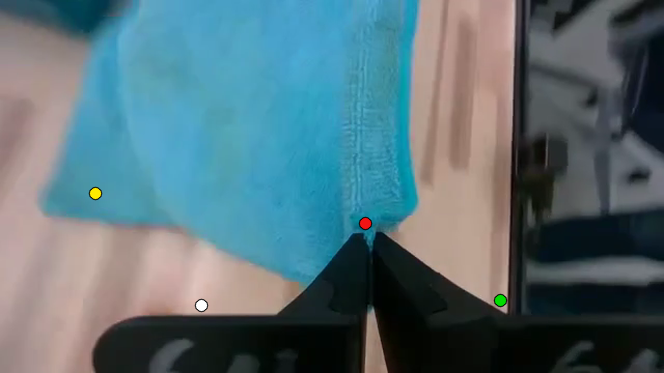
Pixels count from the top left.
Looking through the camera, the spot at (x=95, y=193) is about 30.8 cm away.
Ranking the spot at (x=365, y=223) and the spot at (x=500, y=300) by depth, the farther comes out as the spot at (x=500, y=300).
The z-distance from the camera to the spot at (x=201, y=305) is 30.5 cm.
